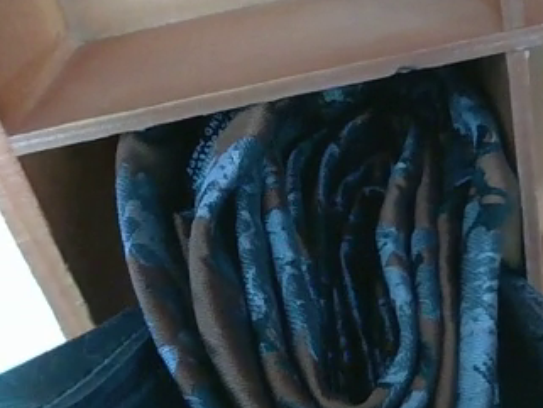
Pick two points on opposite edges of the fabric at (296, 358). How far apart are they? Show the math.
Physical size ~ 4.8 cm
Endpoints: (178, 383), (494, 317)
Size in pixels = sqrt((494 - 178)**2 + (383 - 317)**2) = 323 px
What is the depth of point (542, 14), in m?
0.119
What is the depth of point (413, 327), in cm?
11.5
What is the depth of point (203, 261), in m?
0.110
